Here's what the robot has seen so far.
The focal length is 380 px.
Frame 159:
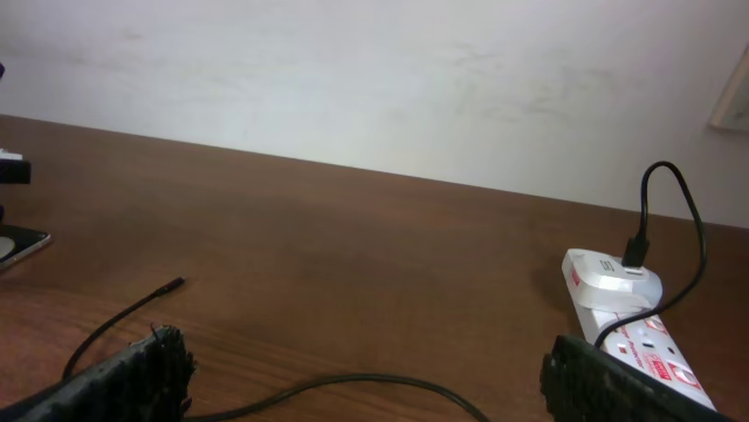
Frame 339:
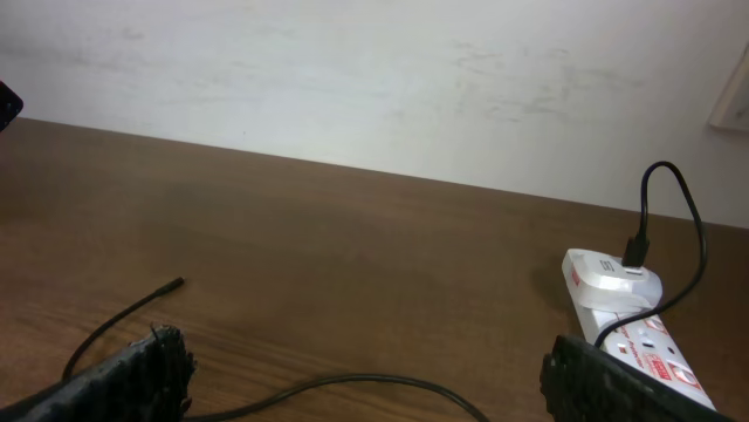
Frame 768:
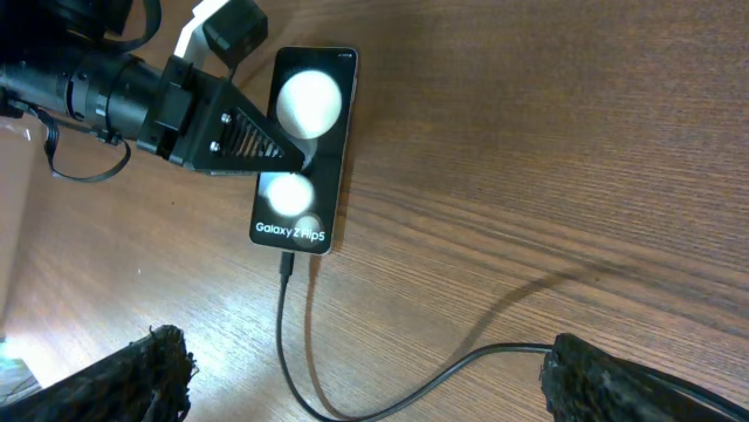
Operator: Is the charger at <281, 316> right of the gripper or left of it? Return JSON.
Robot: {"value": "left"}
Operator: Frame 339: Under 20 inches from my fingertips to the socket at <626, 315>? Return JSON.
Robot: {"value": true}
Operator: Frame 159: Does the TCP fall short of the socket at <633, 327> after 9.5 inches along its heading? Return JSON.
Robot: {"value": false}
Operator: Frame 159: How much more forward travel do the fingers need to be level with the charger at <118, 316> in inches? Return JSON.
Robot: {"value_in": 7.1}
